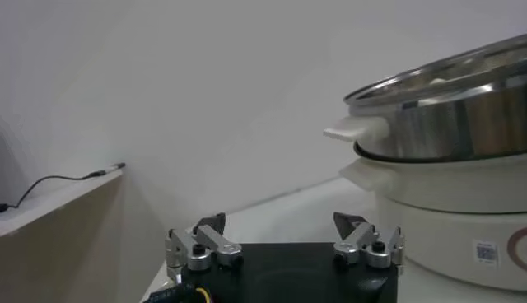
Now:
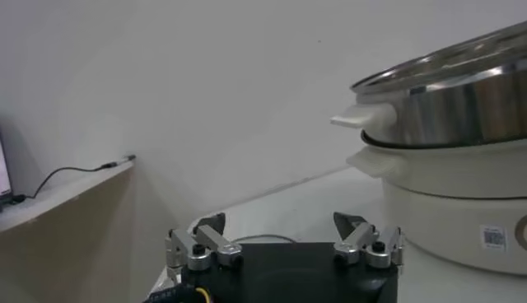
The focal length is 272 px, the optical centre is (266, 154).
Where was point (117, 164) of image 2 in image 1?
[106, 172]
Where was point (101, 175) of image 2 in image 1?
[89, 184]
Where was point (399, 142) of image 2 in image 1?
[392, 156]
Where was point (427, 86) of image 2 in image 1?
[420, 101]
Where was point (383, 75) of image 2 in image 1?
[375, 87]
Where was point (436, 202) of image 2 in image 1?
[429, 216]
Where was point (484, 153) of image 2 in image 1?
[476, 168]
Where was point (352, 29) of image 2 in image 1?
[344, 40]
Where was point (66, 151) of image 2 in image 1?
[53, 159]
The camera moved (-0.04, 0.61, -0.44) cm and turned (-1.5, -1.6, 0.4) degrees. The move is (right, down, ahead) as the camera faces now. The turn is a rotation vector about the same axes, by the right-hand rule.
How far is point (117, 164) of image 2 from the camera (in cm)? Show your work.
Match in image 1: (106, 172)
Lens distortion: small
Without the rotation = (106, 172) rotated by (1.5, 1.6, -0.4) degrees = (116, 166)
Shift in y = 166 - 164 = 2 px, too small to triangulate
Depth: about 67.8 cm
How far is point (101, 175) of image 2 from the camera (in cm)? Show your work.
Match in image 1: (89, 184)
Lens distortion: small
Without the rotation = (89, 184) rotated by (1.5, 1.6, -0.4) degrees = (100, 178)
Shift in y = 178 - 175 = 3 px, too small to triangulate
Depth: about 61.7 cm
